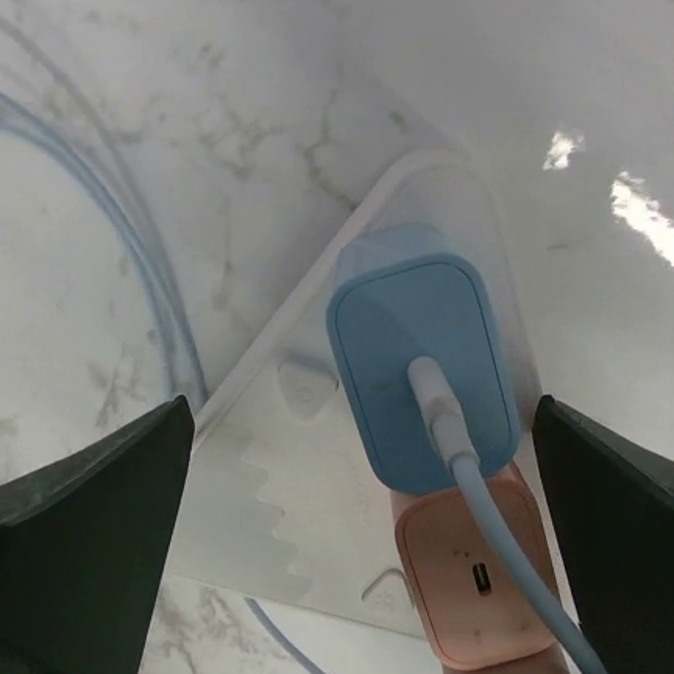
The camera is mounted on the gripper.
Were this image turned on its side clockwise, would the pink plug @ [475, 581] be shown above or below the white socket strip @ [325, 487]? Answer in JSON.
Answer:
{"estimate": "below"}
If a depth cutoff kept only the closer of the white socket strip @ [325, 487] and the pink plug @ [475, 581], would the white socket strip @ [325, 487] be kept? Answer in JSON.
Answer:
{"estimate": "no"}
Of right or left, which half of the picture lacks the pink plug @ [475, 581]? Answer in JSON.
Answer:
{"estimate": "left"}
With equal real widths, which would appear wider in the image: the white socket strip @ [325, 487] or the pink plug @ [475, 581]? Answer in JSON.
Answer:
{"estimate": "the pink plug"}
